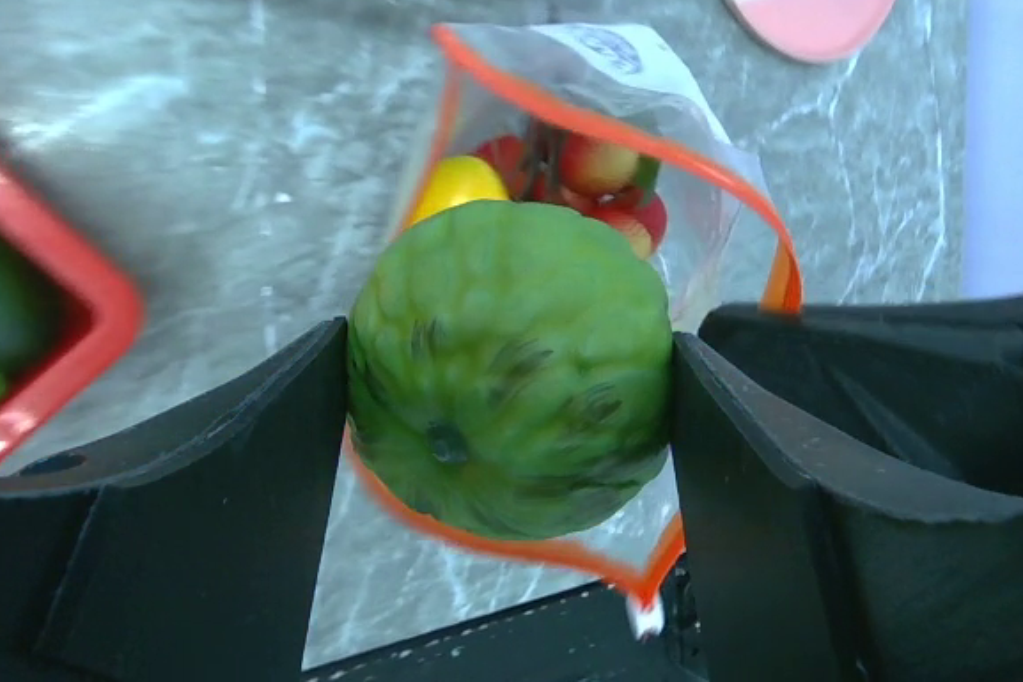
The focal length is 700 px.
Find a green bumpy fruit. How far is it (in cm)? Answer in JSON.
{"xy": [509, 339], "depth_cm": 11.8}
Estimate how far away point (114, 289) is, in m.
0.253
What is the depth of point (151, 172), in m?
0.324
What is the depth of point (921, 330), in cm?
16.2
